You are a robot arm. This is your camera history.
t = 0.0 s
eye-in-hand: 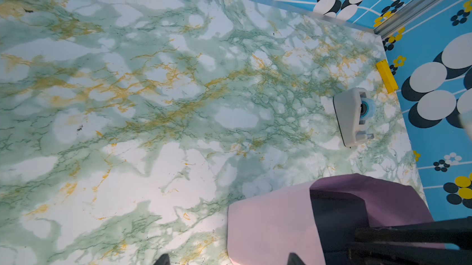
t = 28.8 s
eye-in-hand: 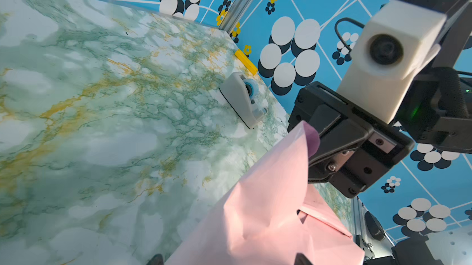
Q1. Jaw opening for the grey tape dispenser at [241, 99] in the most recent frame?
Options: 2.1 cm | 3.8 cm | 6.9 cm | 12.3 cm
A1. 6.9 cm

